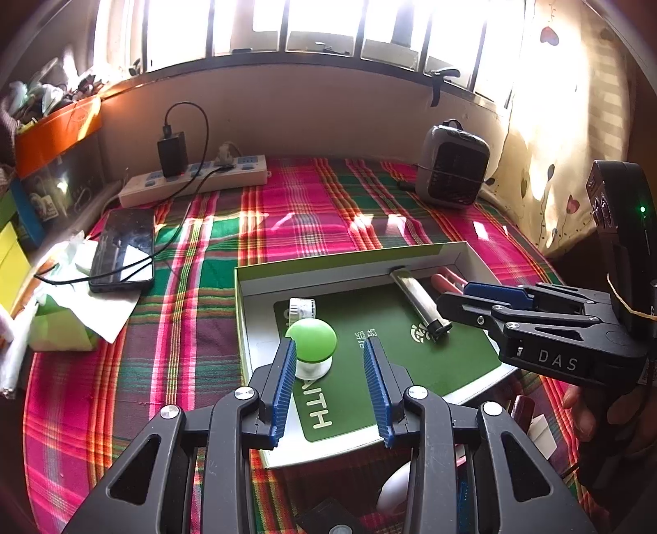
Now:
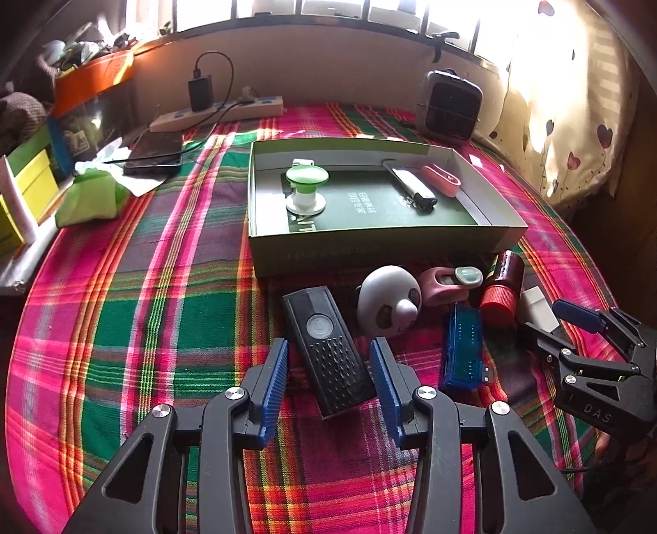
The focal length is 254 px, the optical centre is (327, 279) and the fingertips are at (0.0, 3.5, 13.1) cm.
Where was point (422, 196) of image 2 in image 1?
[437, 327]
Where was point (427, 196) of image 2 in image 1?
[441, 325]
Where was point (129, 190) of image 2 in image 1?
[100, 336]
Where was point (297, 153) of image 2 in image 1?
[291, 276]
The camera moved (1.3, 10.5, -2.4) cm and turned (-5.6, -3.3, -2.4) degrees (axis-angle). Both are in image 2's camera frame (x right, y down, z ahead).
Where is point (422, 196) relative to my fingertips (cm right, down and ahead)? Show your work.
In image 1: (437, 327)
Lens distortion: too large to triangulate
Depth ≈ 22.3 cm
Right of the camera ≈ 9.1 cm
Down from the camera ≈ -7.9 cm
From the fingertips = (right, down, depth) - fingertips = (9.1, -7.9, 22.3) - (0.0, 3.5, 13.1) = (9.1, -11.4, 9.2) cm
Between the fingers? no
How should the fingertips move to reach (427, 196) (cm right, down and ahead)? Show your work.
In image 1: (441, 325)
Lens distortion: too large to triangulate
Depth ≈ 22.4 cm
Right of the camera ≈ 9.7 cm
Down from the camera ≈ -8.1 cm
From the fingertips = (right, down, depth) - fingertips = (9.7, -8.1, 22.4) - (0.0, 3.5, 13.1) = (9.7, -11.6, 9.3) cm
Between the fingers? no
